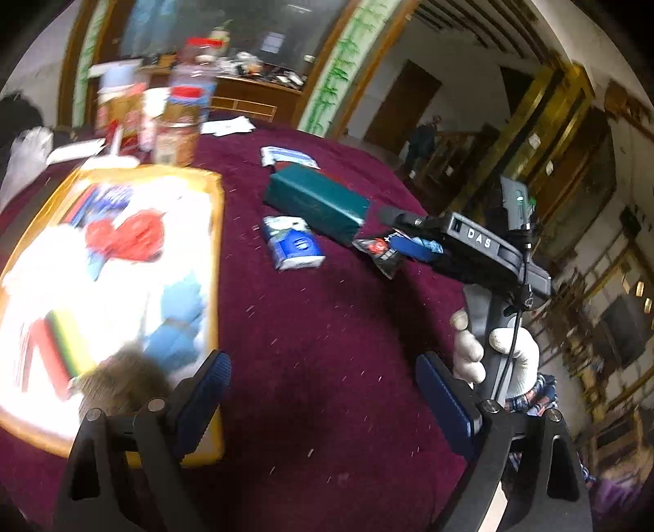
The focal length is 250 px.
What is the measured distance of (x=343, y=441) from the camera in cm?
18.1

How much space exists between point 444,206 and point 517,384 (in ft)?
9.43

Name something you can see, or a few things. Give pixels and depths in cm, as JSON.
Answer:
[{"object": "yellow-rimmed tray", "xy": [216, 228], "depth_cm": 22.3}, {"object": "green box", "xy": [317, 202], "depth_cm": 33.0}, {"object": "dark red tablecloth", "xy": [327, 327], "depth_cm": 25.7}, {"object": "jars", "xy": [183, 122], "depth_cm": 27.8}, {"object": "black snack sachet", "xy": [378, 252], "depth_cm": 35.1}]

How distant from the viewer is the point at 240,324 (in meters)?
0.22

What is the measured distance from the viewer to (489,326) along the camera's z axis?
0.19 metres

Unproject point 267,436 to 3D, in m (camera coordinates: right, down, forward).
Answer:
(-0.042, 0.117, 0.162)

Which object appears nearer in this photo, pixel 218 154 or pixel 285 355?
pixel 285 355

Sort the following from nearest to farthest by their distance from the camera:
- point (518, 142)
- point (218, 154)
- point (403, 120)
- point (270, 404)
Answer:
point (270, 404) → point (218, 154) → point (518, 142) → point (403, 120)

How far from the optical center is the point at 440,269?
10.97 inches

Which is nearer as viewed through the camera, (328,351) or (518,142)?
(328,351)

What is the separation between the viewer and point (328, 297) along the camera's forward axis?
0.29 metres

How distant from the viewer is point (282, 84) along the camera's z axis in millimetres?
944

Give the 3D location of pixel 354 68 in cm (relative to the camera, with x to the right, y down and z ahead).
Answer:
(17.3, -117.5, 100.8)

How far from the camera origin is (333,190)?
354 mm

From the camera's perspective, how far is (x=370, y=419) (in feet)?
0.67

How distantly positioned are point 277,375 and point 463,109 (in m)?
5.39

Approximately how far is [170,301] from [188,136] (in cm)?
28.9

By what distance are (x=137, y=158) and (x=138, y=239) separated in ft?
0.92
